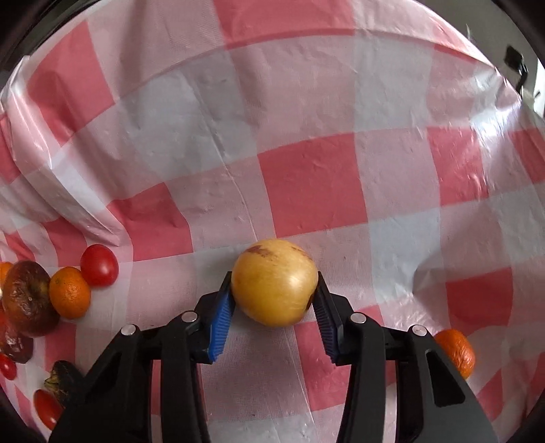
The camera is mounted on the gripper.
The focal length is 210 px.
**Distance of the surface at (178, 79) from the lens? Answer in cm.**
Depth: 6.5 cm.

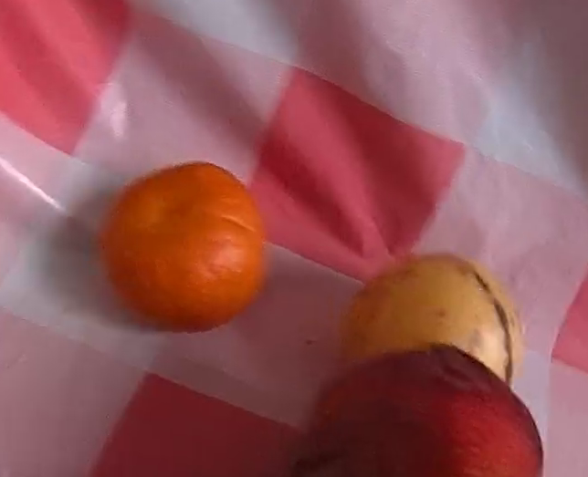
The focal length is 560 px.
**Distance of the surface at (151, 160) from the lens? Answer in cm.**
Depth: 17.4 cm.

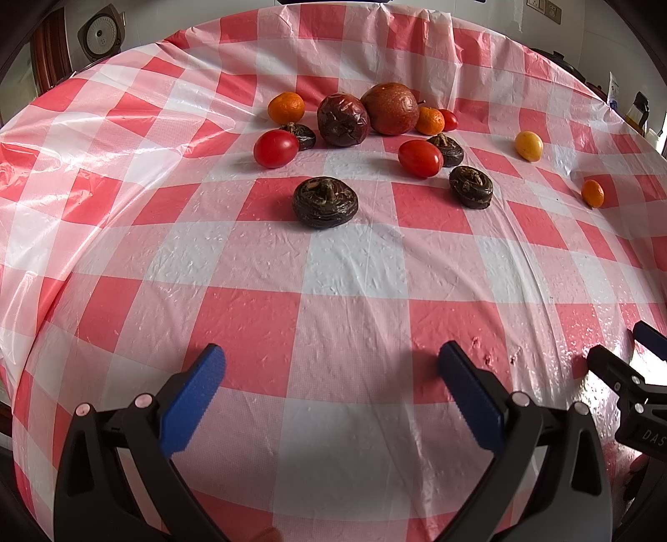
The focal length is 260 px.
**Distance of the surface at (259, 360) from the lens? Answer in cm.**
Depth: 11.3 cm.

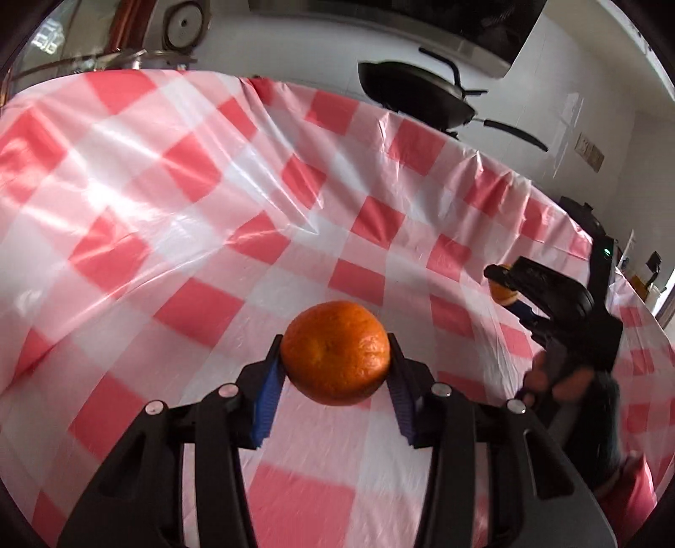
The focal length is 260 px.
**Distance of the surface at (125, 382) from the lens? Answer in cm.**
Depth: 11.0 cm.

